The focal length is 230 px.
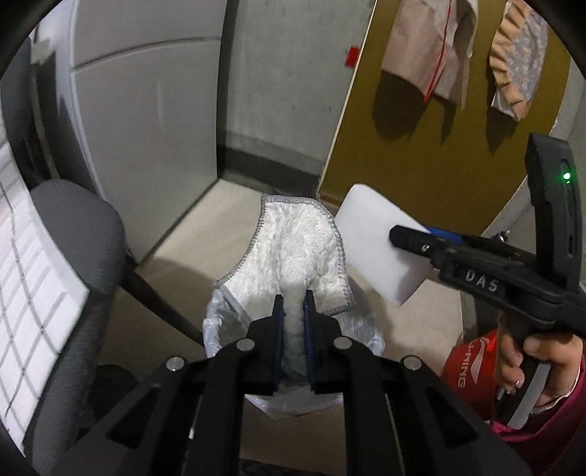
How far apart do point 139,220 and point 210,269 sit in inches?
10.58

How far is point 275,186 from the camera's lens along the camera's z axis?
3.163 ft

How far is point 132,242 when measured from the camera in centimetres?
53.9

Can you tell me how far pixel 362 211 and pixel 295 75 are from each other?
26.68 inches

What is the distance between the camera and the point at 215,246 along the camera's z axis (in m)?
0.721

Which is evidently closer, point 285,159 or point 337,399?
point 337,399

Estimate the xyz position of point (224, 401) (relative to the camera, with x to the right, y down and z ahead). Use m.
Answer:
(-0.019, 0.043, 0.050)

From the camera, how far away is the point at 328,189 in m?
0.836

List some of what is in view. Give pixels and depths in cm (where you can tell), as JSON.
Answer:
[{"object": "checked cloth", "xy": [22, 293]}, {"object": "sponge", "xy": [377, 249], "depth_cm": 18.9}, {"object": "red bag", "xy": [473, 363]}, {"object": "grey chair", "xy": [81, 227]}, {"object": "white liner", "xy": [216, 330]}, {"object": "yellow door", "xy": [421, 147], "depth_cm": 59.2}]

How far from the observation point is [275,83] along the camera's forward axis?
63.5cm

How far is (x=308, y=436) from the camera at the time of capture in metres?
0.421

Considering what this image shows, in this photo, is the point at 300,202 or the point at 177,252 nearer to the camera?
the point at 300,202

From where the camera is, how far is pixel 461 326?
680 mm

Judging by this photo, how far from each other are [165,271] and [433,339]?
3.040 ft

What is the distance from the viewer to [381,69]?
45.8 centimetres

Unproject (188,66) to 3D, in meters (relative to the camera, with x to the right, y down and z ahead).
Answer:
(-0.288, -0.497, 0.422)

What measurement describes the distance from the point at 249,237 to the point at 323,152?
41.5 centimetres

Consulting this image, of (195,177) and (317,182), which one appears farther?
(317,182)
